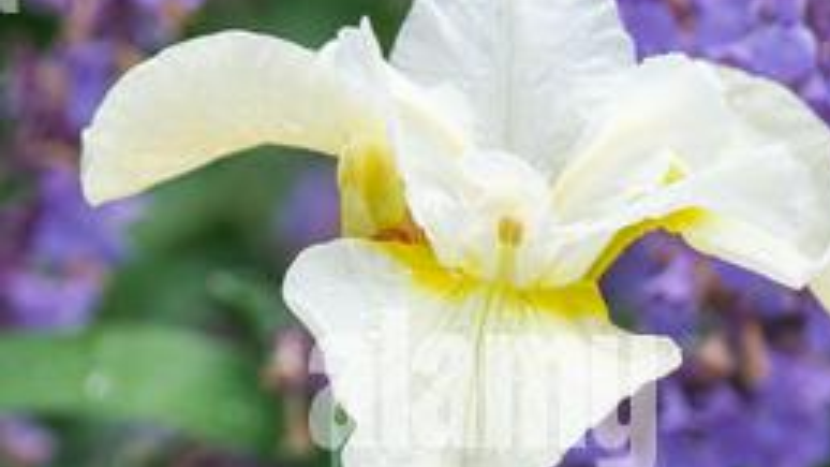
depth reading for the white iris flower at (497, 207)	41.2 centimeters
distance the white petal at (458, 381) to the white iris flower at (497, 207)	2.0 centimeters
the white petal at (458, 381) z-depth	40.5 centimeters
